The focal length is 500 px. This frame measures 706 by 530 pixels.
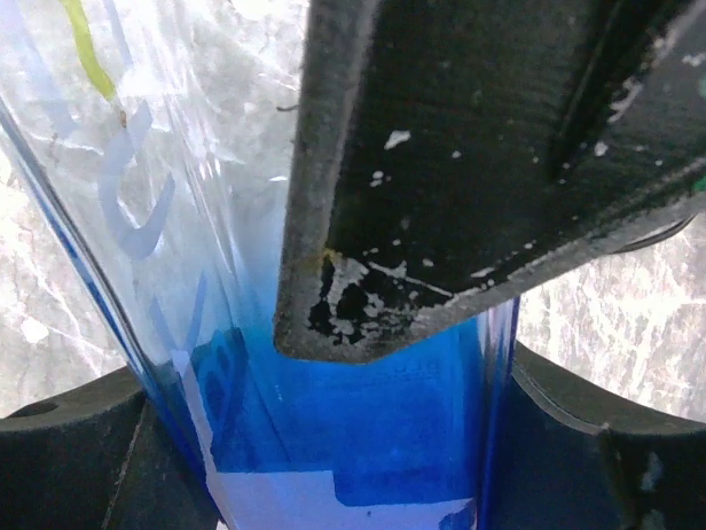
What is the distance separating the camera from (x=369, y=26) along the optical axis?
3.5 cm

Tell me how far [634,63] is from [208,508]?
0.11m

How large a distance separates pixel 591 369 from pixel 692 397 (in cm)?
11.1

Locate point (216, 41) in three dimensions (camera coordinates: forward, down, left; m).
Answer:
(0.221, -0.099, 0.061)

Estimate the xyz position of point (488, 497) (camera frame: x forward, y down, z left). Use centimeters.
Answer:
(10.5, 4.9, -2.9)

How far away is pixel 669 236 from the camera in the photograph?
31.4 cm

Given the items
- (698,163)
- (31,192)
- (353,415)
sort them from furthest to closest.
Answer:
(31,192)
(353,415)
(698,163)

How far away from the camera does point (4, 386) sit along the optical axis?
0.22m

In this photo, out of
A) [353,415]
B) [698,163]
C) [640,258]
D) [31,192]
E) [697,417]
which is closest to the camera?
[698,163]

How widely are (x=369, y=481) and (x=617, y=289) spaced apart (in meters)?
0.29

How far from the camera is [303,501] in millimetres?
94

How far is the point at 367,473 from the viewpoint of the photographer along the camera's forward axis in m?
0.09

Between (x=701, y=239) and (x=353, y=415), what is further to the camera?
(x=701, y=239)

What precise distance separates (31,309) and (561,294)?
0.928 ft

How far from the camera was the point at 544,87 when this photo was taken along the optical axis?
1.48 inches

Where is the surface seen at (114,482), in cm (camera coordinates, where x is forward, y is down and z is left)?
(7.5, 3.2, 3.5)

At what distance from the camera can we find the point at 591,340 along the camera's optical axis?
322mm

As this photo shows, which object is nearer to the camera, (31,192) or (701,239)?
(31,192)

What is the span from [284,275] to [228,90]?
19.9 centimetres

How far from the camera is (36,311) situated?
21.7 cm

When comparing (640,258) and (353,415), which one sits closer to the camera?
(353,415)

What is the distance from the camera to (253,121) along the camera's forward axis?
9.14 inches

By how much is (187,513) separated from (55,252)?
0.16 metres
